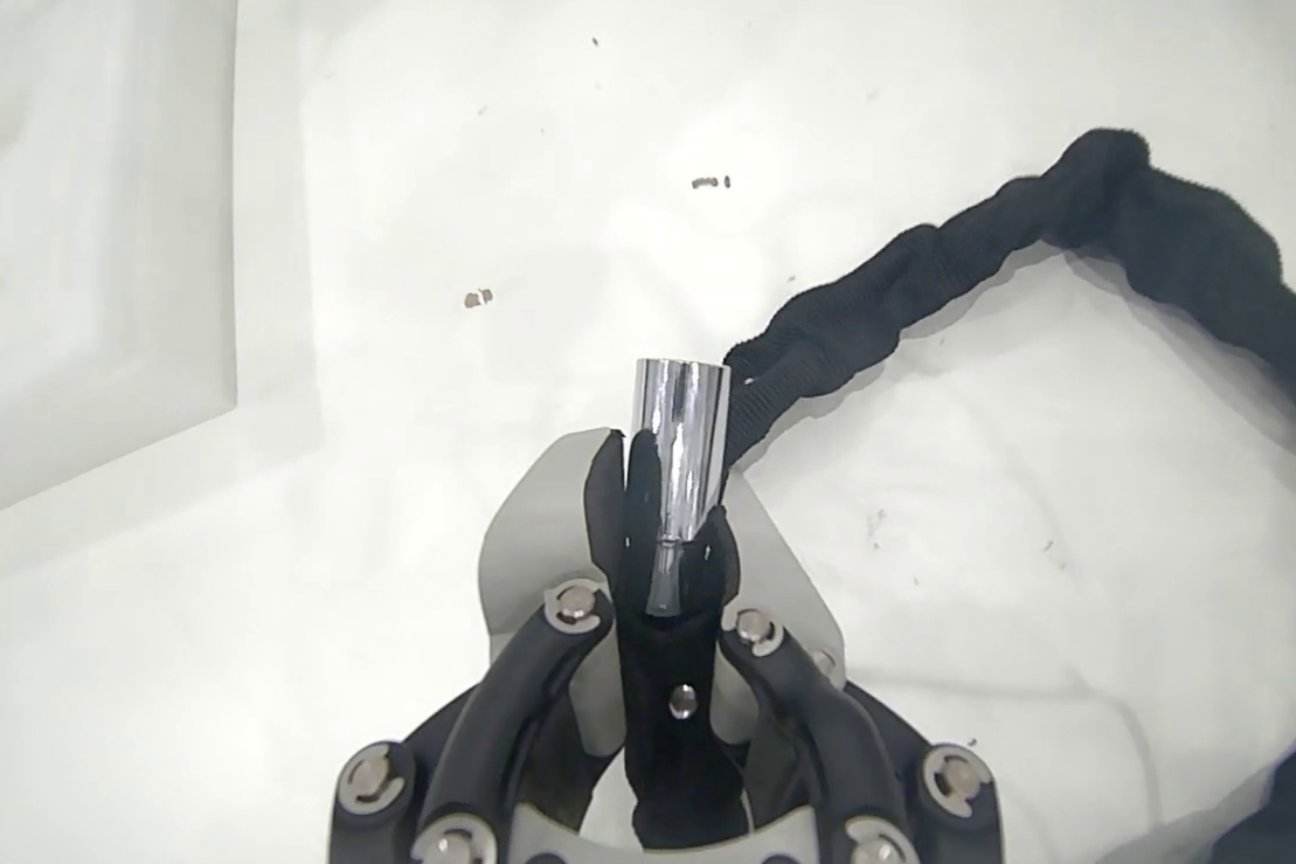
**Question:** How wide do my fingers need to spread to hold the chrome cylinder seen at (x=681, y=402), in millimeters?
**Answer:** 19 mm

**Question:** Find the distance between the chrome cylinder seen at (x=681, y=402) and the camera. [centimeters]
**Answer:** 11.2 cm

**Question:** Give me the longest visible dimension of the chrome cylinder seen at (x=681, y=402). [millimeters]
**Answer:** 49 mm

